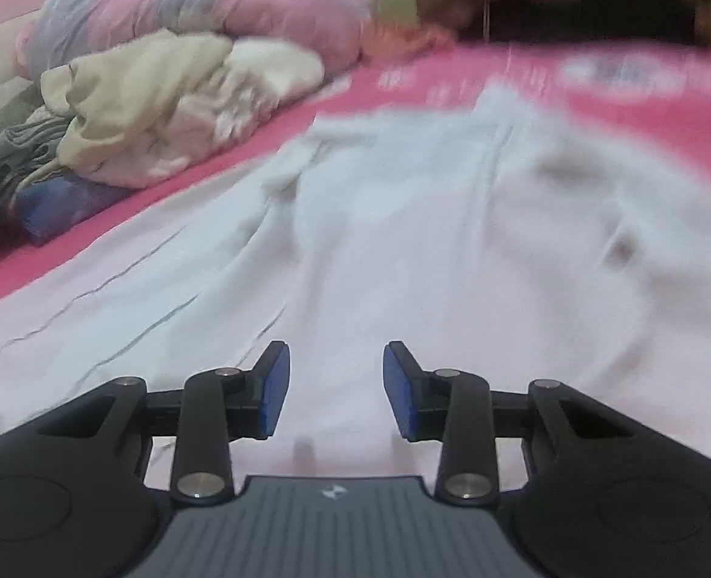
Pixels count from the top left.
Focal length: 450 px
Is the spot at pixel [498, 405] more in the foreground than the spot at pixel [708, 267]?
Yep

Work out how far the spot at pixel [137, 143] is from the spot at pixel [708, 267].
About 64.1 centimetres

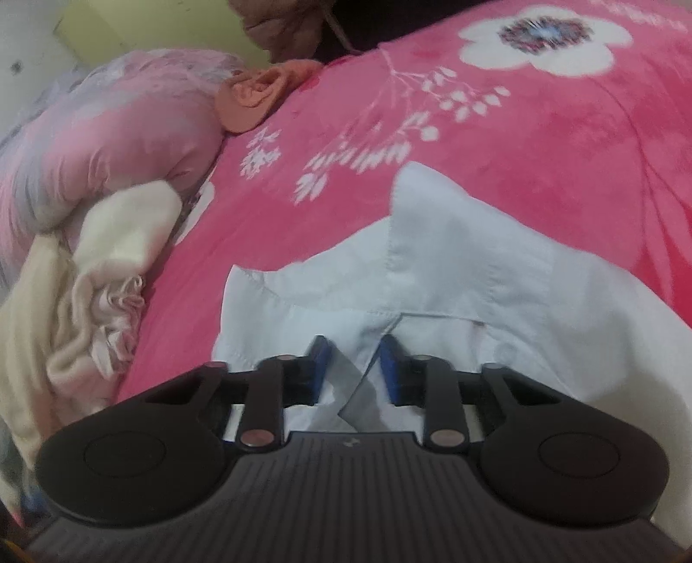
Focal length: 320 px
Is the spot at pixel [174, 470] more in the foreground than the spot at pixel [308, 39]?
Yep

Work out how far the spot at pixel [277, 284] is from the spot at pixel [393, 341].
About 11.6 centimetres

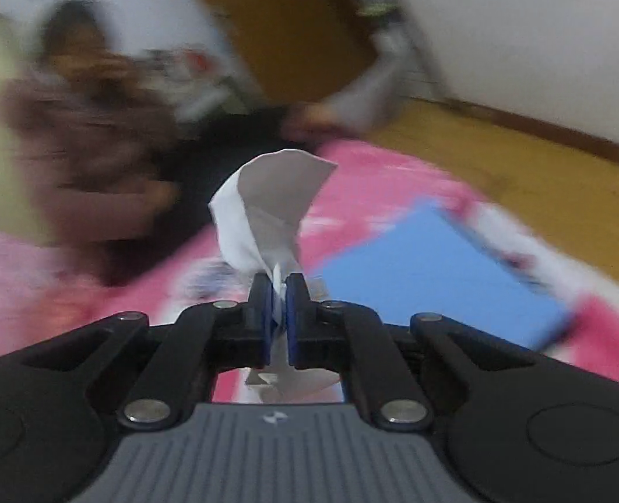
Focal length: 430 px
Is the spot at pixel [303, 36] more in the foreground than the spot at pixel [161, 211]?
Nope

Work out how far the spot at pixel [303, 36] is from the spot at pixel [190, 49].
About 61.7 centimetres

